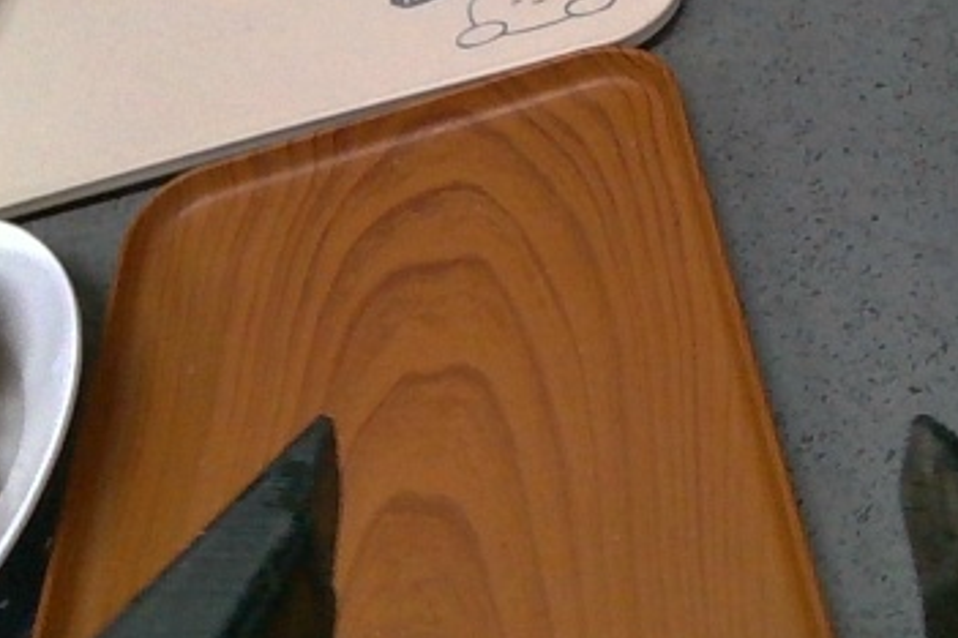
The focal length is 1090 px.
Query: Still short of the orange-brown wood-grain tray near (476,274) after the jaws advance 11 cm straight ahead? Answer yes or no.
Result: yes
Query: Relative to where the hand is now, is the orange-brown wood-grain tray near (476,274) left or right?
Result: left
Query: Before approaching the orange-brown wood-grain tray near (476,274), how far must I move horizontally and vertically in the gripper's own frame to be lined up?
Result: left: 2.1 cm; down: 13.5 cm
